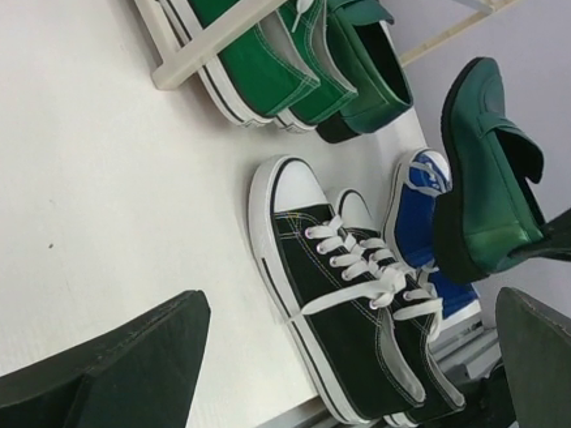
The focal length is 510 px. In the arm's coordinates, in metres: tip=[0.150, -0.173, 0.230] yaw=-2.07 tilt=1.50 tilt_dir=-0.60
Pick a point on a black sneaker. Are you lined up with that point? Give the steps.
Black sneaker: pixel (333, 302)
Spot straight below the gripper: (21, 415)
Error right in the image ~ 0.192 m
Error up in the image ~ 0.125 m
Image right, in the arm's axes = (cos(yaw), sin(yaw)) = (cos(-2.07), sin(-2.07)) = (-0.479, -0.878)
Image up, in the arm's axes = (-sin(yaw), cos(yaw)) = (0.878, -0.479)
Move = error right * image right + error up * image up = 0.192 * (-0.479, -0.878) + 0.125 * (0.878, -0.479) = (0.018, -0.228) m
Target = tip + move = (0.150, -0.173) + (0.018, -0.228) = (0.168, -0.401) m
Length of the move = sqrt(0.018**2 + (-0.228)**2) = 0.229 m
Lined up (within 0.02 m)? 0.229 >= 0.02, so no
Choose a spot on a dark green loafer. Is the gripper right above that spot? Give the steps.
Dark green loafer: pixel (489, 215)
Spot straight below the gripper: (21, 415)
Error right in the image ~ 0.280 m
Error up in the image ~ 0.213 m
Image right, in the arm's axes = (cos(yaw), sin(yaw)) = (cos(-2.07), sin(-2.07)) = (-0.479, -0.878)
Image up, in the arm's axes = (-sin(yaw), cos(yaw)) = (0.878, -0.479)
Move = error right * image right + error up * image up = 0.280 * (-0.479, -0.878) + 0.213 * (0.878, -0.479) = (0.053, -0.348) m
Target = tip + move = (0.150, -0.173) + (0.053, -0.348) = (0.203, -0.521) m
Length of the move = sqrt(0.053**2 + (-0.348)**2) = 0.352 m
Lined up (within 0.02 m)? 0.352 >= 0.02, so no
